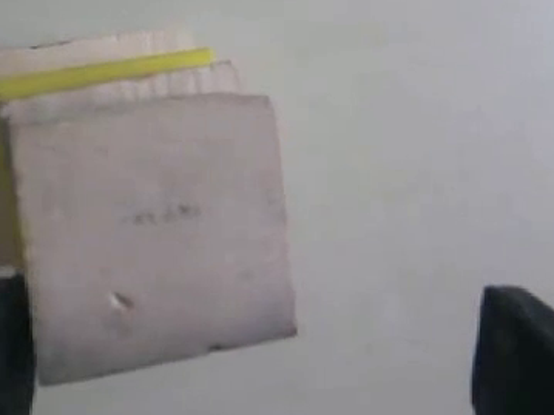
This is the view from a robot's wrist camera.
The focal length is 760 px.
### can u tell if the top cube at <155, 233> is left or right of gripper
Left.

